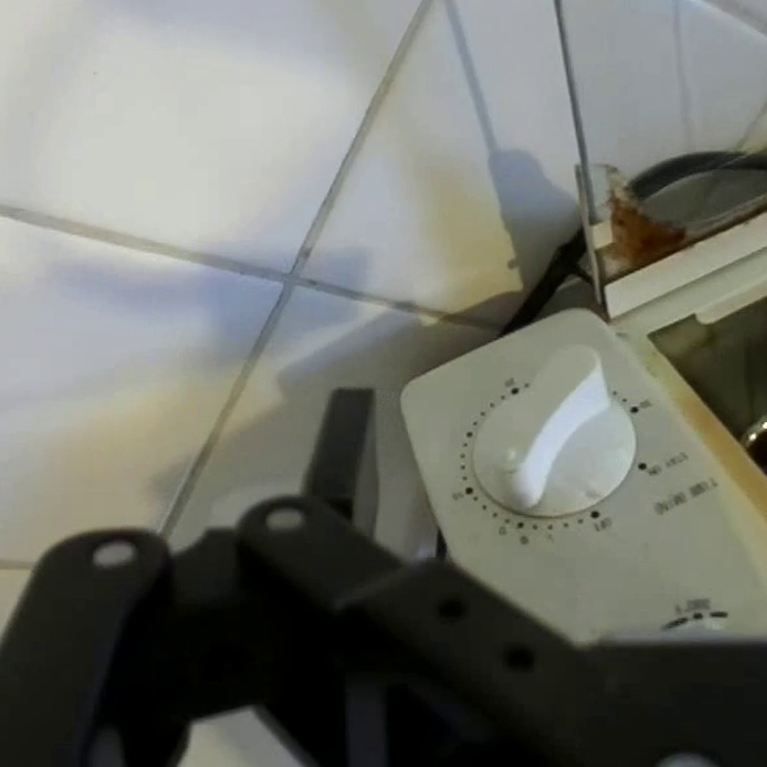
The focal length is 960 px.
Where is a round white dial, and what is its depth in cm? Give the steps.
Pixel: (557, 437)
Endpoints: (498, 502), (610, 397)
Span in pixels = √((610 − 498)² + (502 − 397)²) = 154 px
Real span ≈ 3.7 cm
Depth = focal length × real span / span in pixels = 960 × 3.7 / 154 = 23.1 cm
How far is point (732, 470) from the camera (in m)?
0.22
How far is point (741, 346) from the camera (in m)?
0.30
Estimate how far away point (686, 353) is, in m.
0.29
